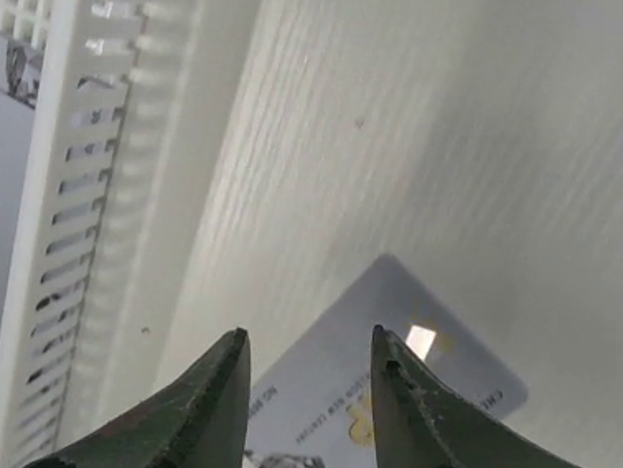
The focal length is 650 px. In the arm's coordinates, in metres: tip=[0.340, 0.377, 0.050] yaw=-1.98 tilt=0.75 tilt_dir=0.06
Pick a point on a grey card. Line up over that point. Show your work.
Grey card: pixel (310, 435)
Going straight down, the gripper lands at: (357, 308)
Offset right in the picture: about -0.015 m
Offset up in the picture: about -0.043 m
Picture right, in the arm's axes = (cos(yaw), sin(yaw)) = (cos(-1.98), sin(-1.98)) = (-0.398, -0.917)
Picture up, in the arm's axes = (-sin(yaw), cos(yaw)) = (0.917, -0.398)
Move = offset right * picture right + offset up * picture up = -0.015 * (-0.398, -0.917) + (-0.043) * (0.917, -0.398) = (-0.033, 0.031) m
New position = tip + move = (0.340, 0.377) + (-0.033, 0.031) = (0.307, 0.408) m
Distance to move = sqrt((-0.033)^2 + 0.031^2) = 0.045 m
Lined up already (within 0.02 m)? 0.045 >= 0.02, so no
